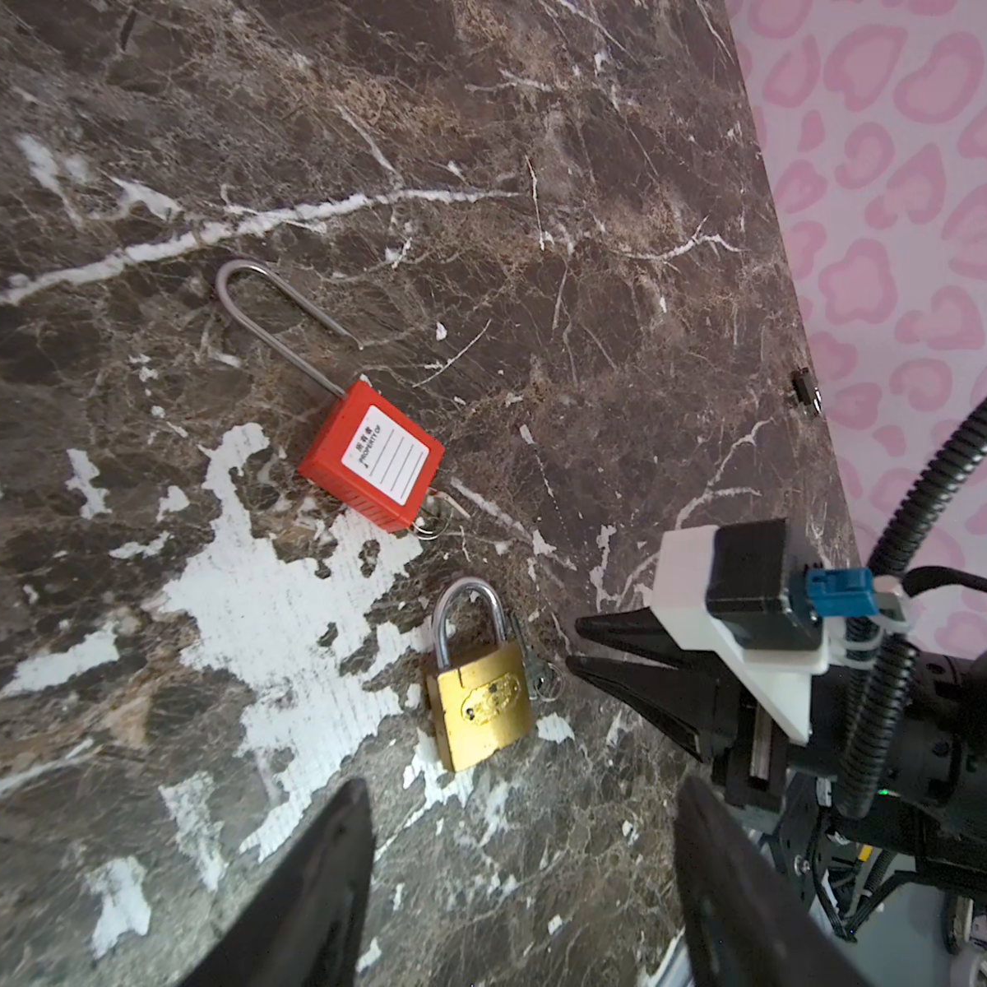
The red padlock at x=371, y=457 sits 14.9 cm from the gripper's fingertips.
